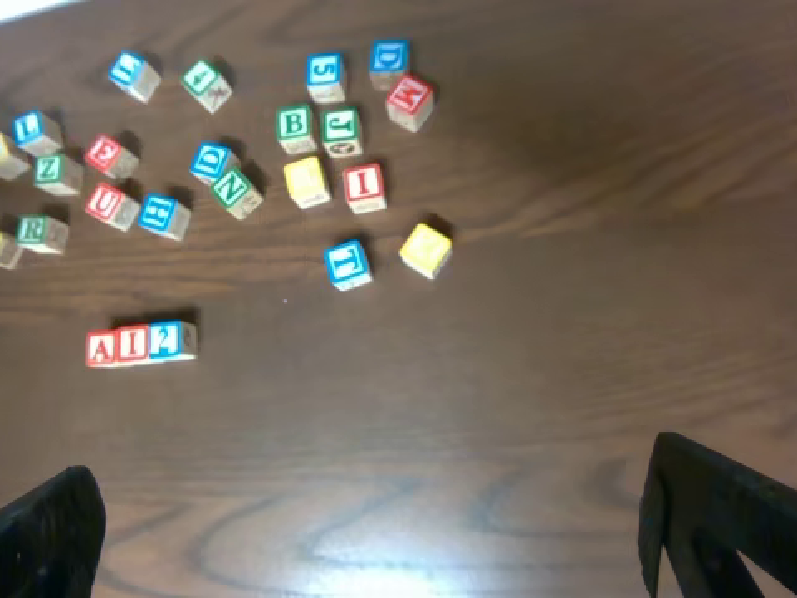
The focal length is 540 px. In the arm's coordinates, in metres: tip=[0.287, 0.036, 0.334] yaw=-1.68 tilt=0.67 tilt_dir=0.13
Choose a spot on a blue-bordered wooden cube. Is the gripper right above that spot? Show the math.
Blue-bordered wooden cube: at (344, 258)
Spot straight below the gripper: (435, 435)
Error right in the picture ≈ -0.068 m
Error up in the picture ≈ 0.138 m
Picture right, in the arm's axes = (cos(yaw), sin(yaw)) = (cos(-1.68), sin(-1.68)) = (-0.109, -0.994)
Picture up, in the arm's axes = (-sin(yaw), cos(yaw)) = (0.994, -0.109)
Move = error right * picture right + error up * picture up = -0.068 * (-0.109, -0.994) + 0.138 * (0.994, -0.109) = (0.145, 0.053) m
New position = tip + move = (0.287, 0.036) + (0.145, 0.053) = (0.432, 0.089) m
Length of the move = sqrt(0.145^2 + 0.053^2) = 0.154 m
Lined up (within 0.02 m)? 0.154 >= 0.02, so no
